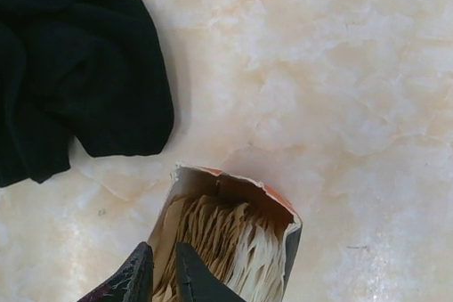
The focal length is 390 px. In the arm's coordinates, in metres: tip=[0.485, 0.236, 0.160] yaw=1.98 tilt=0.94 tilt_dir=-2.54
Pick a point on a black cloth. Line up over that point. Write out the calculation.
Black cloth: pixel (45, 75)
Going straight down, the gripper lands at: (216, 233)
Error right in the image ≈ -0.104 m
Error up in the image ≈ 0.105 m
Image right, in the arm's axes = (cos(yaw), sin(yaw)) = (cos(1.98), sin(1.98)) = (-0.398, 0.917)
Image up, in the arm's axes = (-sin(yaw), cos(yaw)) = (-0.917, -0.398)
Move = error right * image right + error up * image up = -0.104 * (-0.398, 0.917) + 0.105 * (-0.917, -0.398) = (-0.055, -0.137) m
New position = tip + move = (0.485, 0.236) + (-0.055, -0.137) = (0.430, 0.099) m
Distance to move = sqrt((-0.055)^2 + (-0.137)^2) = 0.148 m
Lined up to begin with (within 0.02 m)? 0.148 >= 0.02, so no
